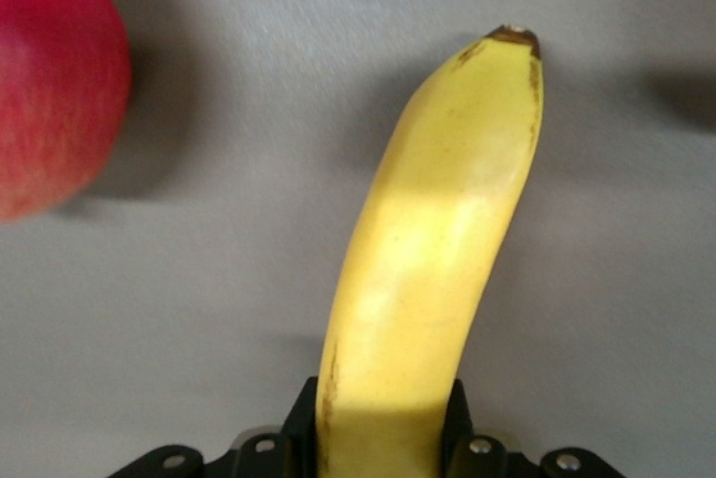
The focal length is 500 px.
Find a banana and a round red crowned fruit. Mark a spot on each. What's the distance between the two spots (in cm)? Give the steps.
Banana: pixel (454, 166), depth ≈ 11.5 cm
Round red crowned fruit: pixel (64, 43), depth ≈ 10.4 cm
Difference across the image ≈ 8.6 cm
Depth difference = 11.5 - 10.4 = 1.1 cm
Distance = √(difference across the image² + depth difference²) = √(8.6² + 1.1²) = 8.7 cm
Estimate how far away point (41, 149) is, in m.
0.107
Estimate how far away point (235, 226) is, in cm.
16.4
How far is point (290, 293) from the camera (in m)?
0.169
